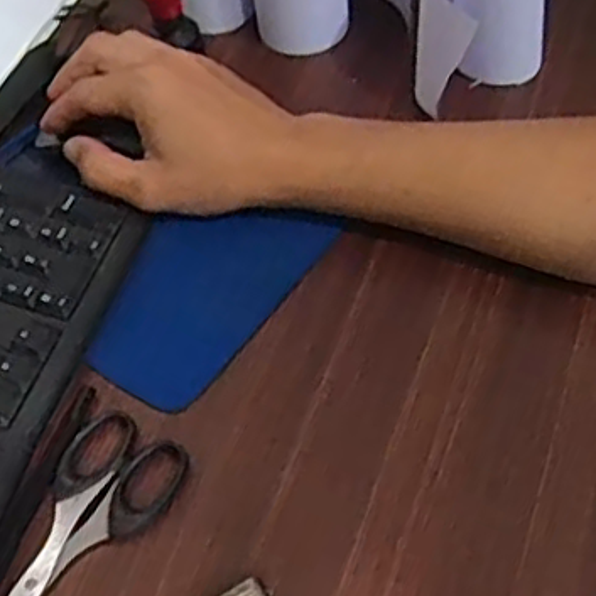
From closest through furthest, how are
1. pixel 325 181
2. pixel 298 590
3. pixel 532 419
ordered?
1. pixel 298 590
2. pixel 532 419
3. pixel 325 181

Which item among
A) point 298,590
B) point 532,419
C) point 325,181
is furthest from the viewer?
point 325,181

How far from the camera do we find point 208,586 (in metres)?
0.412

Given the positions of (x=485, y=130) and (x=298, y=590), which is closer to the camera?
(x=298, y=590)

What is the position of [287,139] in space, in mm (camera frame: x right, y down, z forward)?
(-5, -84, 501)

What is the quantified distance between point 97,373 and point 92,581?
0.338ft

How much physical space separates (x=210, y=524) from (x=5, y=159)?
0.248 meters

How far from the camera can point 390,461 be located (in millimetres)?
435

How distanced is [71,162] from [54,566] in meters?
0.223

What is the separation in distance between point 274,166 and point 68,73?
13.9 cm

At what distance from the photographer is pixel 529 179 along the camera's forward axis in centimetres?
45.8

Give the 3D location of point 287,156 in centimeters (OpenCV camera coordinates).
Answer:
(-0.5, -7.5, 49.7)

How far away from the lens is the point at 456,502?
42.3 centimetres

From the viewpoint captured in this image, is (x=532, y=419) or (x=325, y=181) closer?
(x=532, y=419)

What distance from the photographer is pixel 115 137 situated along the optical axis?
530 millimetres

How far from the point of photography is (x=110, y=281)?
494 millimetres

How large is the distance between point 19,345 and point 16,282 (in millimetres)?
38

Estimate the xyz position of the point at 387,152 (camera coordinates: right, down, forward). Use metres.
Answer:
(0.046, -0.074, 0.481)

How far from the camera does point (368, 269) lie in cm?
50.4

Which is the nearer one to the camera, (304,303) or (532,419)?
(532,419)

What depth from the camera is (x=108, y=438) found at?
0.452 meters

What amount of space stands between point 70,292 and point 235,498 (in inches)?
5.45

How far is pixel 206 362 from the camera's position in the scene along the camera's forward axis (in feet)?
1.583
